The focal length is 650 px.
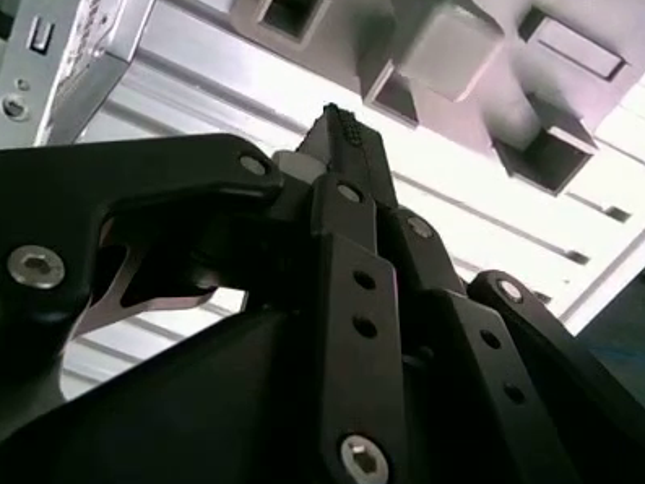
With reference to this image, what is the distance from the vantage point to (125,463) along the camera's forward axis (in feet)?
0.205

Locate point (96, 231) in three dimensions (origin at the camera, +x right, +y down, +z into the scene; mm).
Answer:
(-30, -1, 85)

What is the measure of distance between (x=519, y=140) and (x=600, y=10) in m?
0.083

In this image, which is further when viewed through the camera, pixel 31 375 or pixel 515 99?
pixel 515 99

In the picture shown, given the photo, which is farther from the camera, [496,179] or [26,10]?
[496,179]

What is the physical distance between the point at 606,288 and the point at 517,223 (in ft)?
0.291

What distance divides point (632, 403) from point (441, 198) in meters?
0.308

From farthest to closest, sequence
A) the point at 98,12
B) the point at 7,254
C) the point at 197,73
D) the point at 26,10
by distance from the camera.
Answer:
the point at 197,73 → the point at 98,12 → the point at 26,10 → the point at 7,254

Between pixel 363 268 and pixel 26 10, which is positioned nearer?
pixel 363 268

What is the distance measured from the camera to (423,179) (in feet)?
1.322

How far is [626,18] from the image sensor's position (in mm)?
337

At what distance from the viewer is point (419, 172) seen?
40.0 centimetres

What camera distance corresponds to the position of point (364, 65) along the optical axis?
1.143ft

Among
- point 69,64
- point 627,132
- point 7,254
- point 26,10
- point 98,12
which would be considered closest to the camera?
point 7,254

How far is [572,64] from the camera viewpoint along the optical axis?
342mm

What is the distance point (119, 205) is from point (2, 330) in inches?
1.06

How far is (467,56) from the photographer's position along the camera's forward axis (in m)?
0.209

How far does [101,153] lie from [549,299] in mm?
416

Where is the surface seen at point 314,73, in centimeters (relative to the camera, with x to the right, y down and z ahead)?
(-0.5, -9.6, 36.2)

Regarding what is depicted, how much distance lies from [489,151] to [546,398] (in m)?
0.293

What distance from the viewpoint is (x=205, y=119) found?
380 millimetres

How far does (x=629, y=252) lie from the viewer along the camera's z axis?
438 millimetres

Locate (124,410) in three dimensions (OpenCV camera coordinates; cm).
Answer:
(-2.1, 1.7, 6.7)
